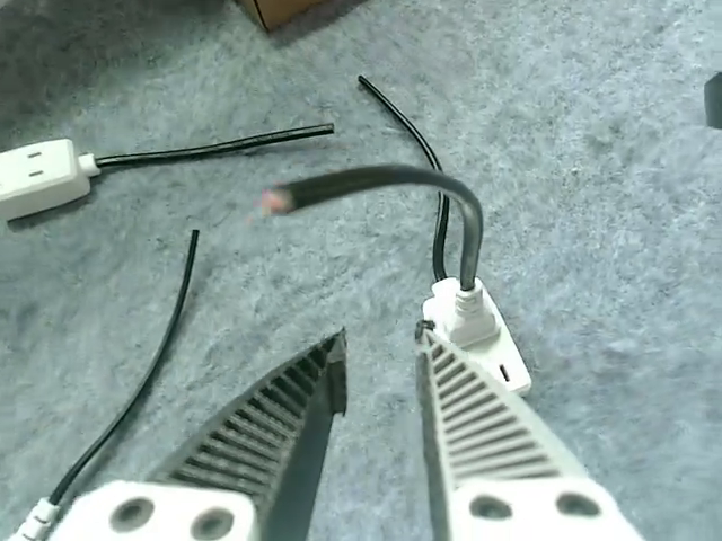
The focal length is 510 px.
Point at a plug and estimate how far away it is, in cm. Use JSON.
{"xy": [46, 175], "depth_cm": 25.3}
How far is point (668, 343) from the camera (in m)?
0.212
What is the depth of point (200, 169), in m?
0.268
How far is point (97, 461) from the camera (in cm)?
22.0
